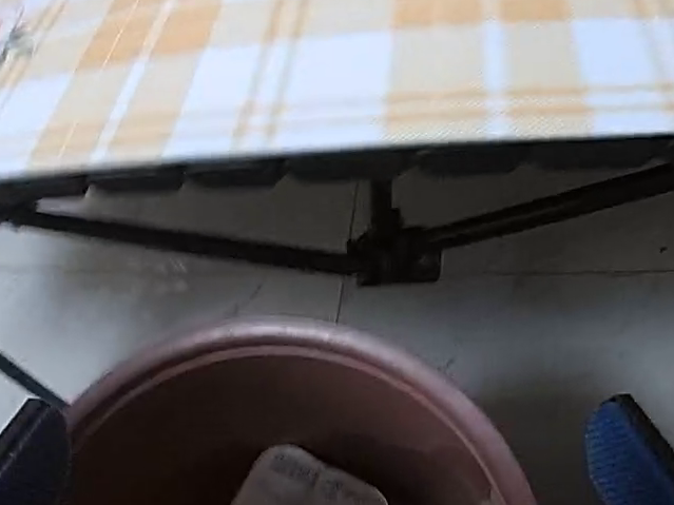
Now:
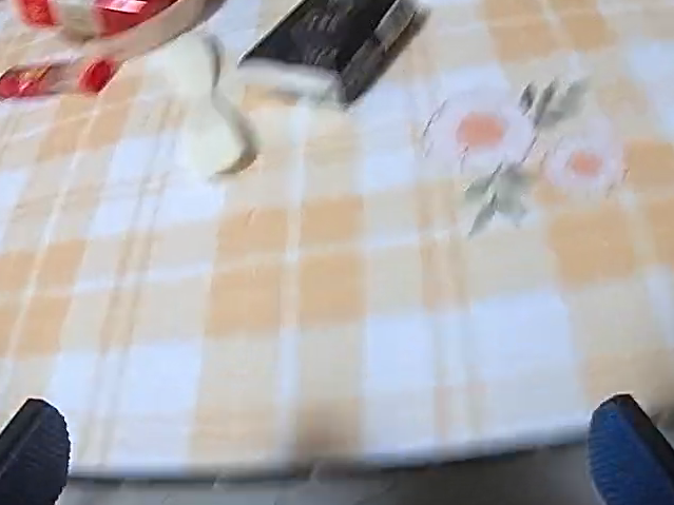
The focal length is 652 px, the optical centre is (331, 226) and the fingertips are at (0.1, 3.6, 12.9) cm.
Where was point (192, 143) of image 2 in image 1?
out of view
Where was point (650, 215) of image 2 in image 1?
out of view
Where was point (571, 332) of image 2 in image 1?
out of view
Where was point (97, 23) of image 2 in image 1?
out of view
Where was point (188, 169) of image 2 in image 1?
out of view
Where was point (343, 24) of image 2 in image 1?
out of view
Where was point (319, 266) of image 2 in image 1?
out of view
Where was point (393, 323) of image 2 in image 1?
[603, 25]
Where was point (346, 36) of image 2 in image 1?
out of view
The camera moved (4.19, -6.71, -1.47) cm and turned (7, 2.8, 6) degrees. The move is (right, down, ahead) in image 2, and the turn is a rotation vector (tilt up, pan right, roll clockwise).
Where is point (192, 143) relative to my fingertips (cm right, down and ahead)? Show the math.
In image 1: out of view, so can't triangulate
Depth ≈ 25.4 cm
Right of the camera = (x − centre x) × depth / focal length = (192 − 331) × 25.4 / 652 = -5.4 cm
Down from the camera = (y − centre y) × depth / focal length = (143 − 226) × 25.4 / 652 = -3.2 cm
Offset = (right, down, depth) − fingertips = (-5.4, -3.2, 25.4) − (0.1, 3.6, 12.9) = (-5.5, -6.8, 12.5) cm
Between the fingers? no
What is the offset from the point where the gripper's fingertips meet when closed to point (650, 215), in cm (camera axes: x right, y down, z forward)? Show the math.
In image 1: out of view, so can't triangulate
Depth ≈ 17.6 cm
Right of the camera ≈ 9.4 cm
Down from the camera ≈ -0.3 cm
Offset = (right, down, depth) − fingertips = (9.4, -0.3, 17.6) − (0.1, 3.6, 12.9) = (9.3, -3.9, 4.7) cm
Between the fingers? no
